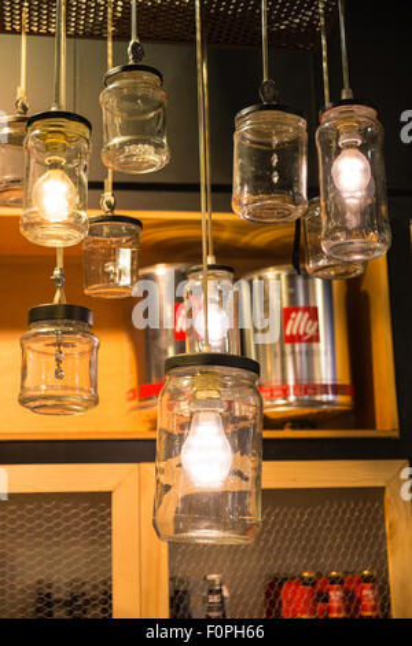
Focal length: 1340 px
Prompt: Exceeds 1ft in width: the glass mason jar @ 209,450? Format: JSON
Response: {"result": false}

Prompt: What's the actual width across the metal canister @ 297,340, in feet? Format: JSON
Response: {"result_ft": 0.6}

Prompt: Give an estimate of the overall length of the metal canister @ 297,340. Report lengths in feet. Format: JSON
Response: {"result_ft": 0.9}

Prompt: How long is the glass mason jar @ 209,450 at its longest point, in feet? Format: JSON
Response: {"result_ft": 0.7}

Prompt: Tell me the distance between the camera and the jar lid @ 212,362. Report lengths in feet. Format: JSON
Response: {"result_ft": 5.1}

Prompt: How long is the jar lid @ 212,362 please, in feet? Format: JSON
Response: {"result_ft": 0.4}

